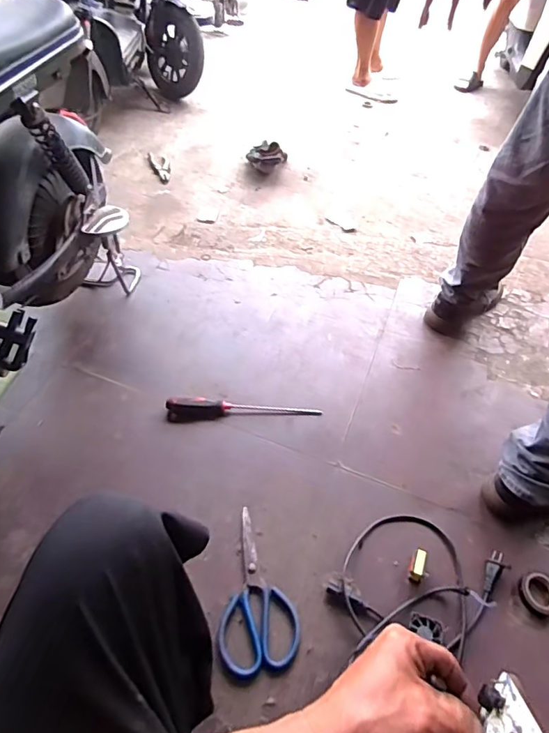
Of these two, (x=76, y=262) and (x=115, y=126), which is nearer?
(x=76, y=262)

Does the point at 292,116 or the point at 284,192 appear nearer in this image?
the point at 284,192

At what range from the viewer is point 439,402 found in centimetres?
99.9

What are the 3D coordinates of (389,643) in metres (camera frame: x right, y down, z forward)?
(0.083, 0.188, 0.355)

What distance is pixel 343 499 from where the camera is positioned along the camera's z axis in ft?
2.880

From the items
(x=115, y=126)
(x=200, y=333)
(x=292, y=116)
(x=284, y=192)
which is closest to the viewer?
(x=200, y=333)

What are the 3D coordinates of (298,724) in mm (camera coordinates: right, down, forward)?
(19, 219, 334)

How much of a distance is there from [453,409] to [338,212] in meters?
0.793

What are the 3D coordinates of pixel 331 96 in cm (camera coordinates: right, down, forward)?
(28.6, -133.0, 213.0)

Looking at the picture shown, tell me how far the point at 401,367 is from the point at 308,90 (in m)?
1.789

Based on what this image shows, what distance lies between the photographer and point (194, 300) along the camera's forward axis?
114.7 cm

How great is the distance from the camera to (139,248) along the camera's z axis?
125.7 cm

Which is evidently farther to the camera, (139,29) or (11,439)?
(139,29)

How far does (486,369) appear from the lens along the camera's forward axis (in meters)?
1.053

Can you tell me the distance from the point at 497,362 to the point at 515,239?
12.96 inches

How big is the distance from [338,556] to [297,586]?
0.081 meters

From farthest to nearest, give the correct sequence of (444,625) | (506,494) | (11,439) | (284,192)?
1. (284,192)
2. (11,439)
3. (506,494)
4. (444,625)

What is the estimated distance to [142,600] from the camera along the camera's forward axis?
15.89 inches

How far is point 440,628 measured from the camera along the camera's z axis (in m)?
0.752

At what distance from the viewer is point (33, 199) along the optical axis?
33.03 inches

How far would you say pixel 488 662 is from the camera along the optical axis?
0.734 meters

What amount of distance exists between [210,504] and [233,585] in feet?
0.418

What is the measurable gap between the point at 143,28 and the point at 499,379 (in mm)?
2012
